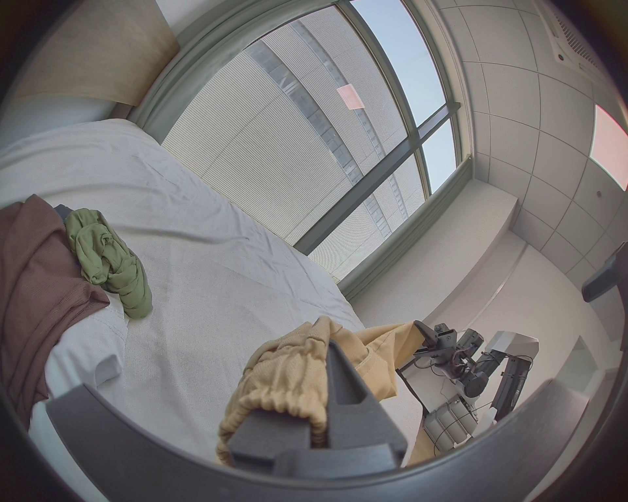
Estimate the camera's range to point (306, 195). Answer in feet. Round it. Reply in plain English.
From where the picture was taken, point (306, 195) is about 4 feet away.
Point (368, 237) is how far from the camera (feet)? Round it. Reply in plain English.
Point (368, 237) is at a depth of 6 feet.
I'd like the distance from the camera to point (385, 214). Answer in feet. Round it. Reply in plain English.
The depth of point (385, 214) is 6 feet.
What distance is point (458, 300) from the camera at (feet)? Round it. Reply in plain English.
Relative to the camera, point (458, 300) sits at a depth of 6 feet.
depth of point (326, 222)
Answer in feet. Round it. Reply in plain English.
Point (326, 222) sits 5 feet from the camera.
Which one is closer to the lens, point (363, 297) or point (270, 133), in this image? Reply in plain English.
When point (363, 297) and point (270, 133) are compared by distance to the camera, the closer is point (270, 133).
